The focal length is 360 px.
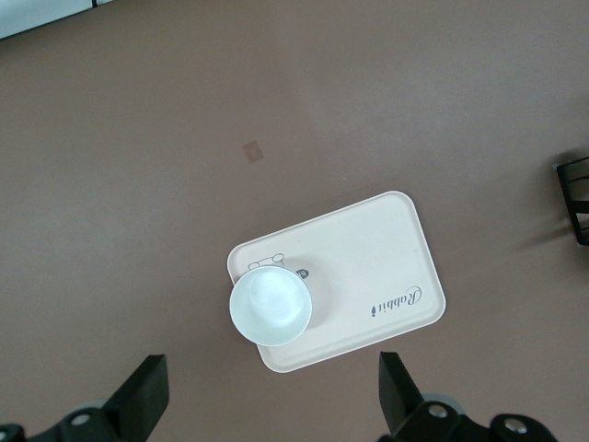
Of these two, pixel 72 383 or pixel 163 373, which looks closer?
pixel 163 373

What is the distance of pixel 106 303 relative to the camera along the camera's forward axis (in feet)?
1.906

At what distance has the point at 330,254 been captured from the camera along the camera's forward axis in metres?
0.561

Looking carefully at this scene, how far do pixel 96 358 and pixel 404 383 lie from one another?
62.1 cm

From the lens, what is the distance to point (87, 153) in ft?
1.844

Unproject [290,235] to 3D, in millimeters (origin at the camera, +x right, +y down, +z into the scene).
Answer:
(-11, 16, 561)

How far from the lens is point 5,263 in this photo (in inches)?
22.87

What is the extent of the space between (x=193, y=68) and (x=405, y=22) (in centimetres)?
32.8

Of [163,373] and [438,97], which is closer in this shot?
[163,373]

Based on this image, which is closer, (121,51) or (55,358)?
(121,51)

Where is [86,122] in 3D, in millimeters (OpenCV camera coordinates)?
(-333, -162, 558)

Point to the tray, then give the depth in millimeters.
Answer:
(368, 267), 560 millimeters

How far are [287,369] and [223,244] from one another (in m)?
0.228

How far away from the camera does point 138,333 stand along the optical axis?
0.583 m

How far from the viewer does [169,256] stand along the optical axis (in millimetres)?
571

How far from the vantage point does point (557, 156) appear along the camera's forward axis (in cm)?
53.9

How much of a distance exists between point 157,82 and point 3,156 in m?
0.278

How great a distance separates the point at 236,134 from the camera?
21.74 inches
